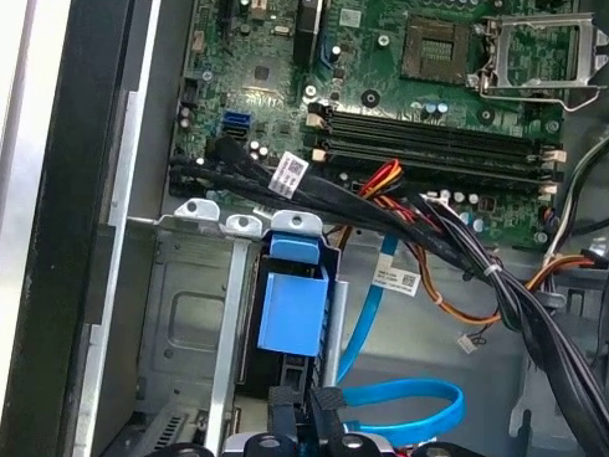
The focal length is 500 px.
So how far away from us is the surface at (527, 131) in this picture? about 326 mm
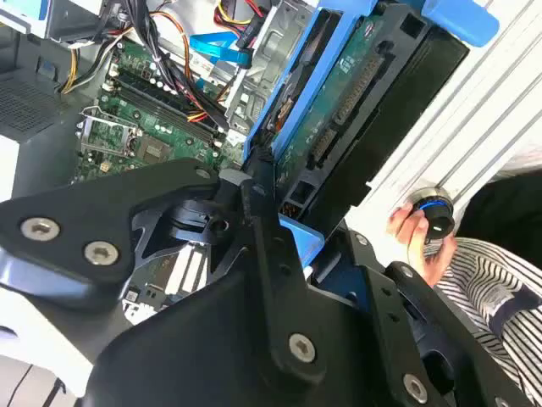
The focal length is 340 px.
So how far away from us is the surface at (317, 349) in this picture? about 64 mm
